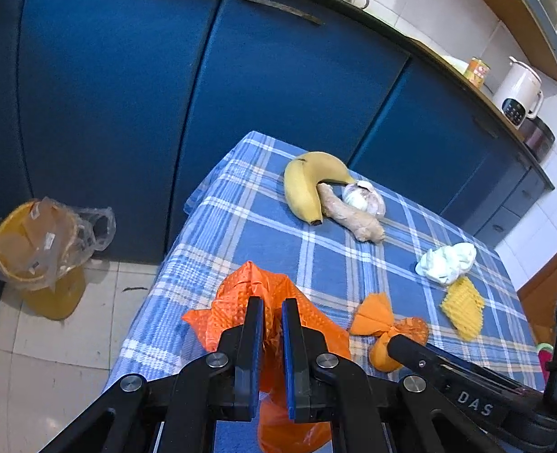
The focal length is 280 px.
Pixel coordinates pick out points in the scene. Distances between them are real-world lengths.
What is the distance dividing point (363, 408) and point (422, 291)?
0.260 metres

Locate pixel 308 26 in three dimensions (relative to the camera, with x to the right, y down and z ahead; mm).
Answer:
(54, -346, 393)

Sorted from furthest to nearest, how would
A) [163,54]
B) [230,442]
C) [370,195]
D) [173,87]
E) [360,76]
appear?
[360,76] > [173,87] > [163,54] > [370,195] > [230,442]

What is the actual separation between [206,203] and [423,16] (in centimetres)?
118.1

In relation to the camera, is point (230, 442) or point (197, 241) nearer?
point (230, 442)

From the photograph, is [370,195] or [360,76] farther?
[360,76]

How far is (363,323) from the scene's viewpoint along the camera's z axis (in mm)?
203

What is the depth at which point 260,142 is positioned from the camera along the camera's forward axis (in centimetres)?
37.8

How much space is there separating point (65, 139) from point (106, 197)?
171 millimetres

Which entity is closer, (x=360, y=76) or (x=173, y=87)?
(x=173, y=87)

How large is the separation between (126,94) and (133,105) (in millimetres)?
27

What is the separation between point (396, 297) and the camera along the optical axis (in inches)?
9.92

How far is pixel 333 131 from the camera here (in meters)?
0.565

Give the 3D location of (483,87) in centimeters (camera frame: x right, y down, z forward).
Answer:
(104.5, -71.2, 100.7)

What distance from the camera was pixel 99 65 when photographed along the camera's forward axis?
351 mm

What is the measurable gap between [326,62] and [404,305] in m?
0.431

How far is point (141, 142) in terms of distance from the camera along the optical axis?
48.2 cm

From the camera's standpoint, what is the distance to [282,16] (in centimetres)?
37.3

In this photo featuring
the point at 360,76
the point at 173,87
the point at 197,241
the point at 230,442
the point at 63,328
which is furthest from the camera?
the point at 63,328

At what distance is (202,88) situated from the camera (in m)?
0.443

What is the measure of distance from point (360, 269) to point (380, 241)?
4.9cm

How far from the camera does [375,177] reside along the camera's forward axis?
68.5 cm

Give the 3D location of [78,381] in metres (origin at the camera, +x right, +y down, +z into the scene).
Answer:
(-0.484, 0.373, 0.468)
